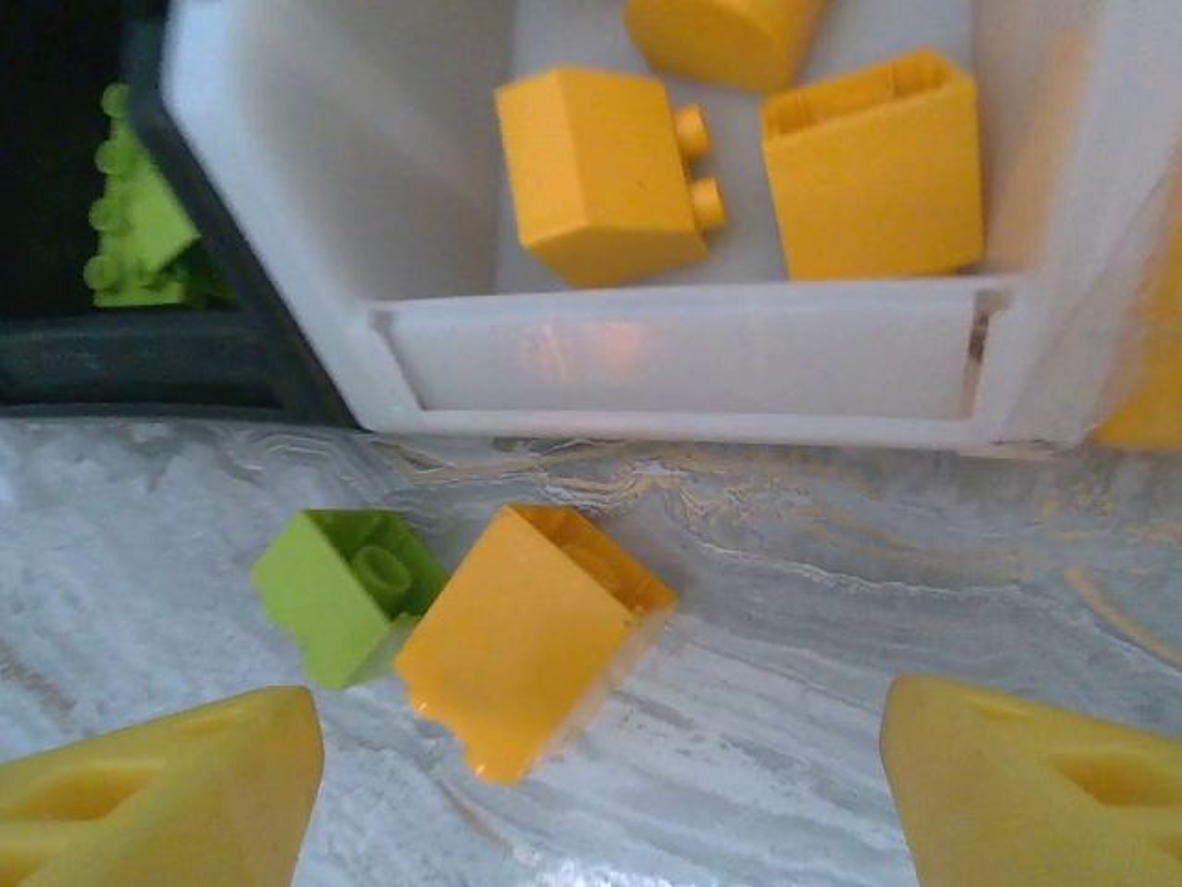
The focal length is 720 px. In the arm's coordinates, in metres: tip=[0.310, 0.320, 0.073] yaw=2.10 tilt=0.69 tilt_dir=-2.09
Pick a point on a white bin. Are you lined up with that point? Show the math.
White bin: at (684, 361)
Going straight down, the gripper lands at: (706, 656)
Error right in the picture ~ 0.008 m (as if seen from straight overhead; perspective puts the point's pixel left of the landing spot)
Error up in the picture ~ 0.050 m
Picture right, in the arm's axes = (cos(yaw), sin(yaw)) = (cos(2.10), sin(2.10)) = (-0.505, 0.863)
Picture up, in the arm's axes = (-sin(yaw), cos(yaw)) = (-0.863, -0.505)
Move = error right * picture right + error up * picture up = 0.008 * (-0.505, 0.863) + 0.050 * (-0.863, -0.505) = (-0.047, -0.018) m
Target = tip + move = (0.310, 0.320) + (-0.047, -0.018) = (0.263, 0.302) m
Distance to move = sqrt((-0.047)**2 + (-0.018)**2) = 0.050 m
Lined up (within 0.02 m)? 0.050 >= 0.02, so no
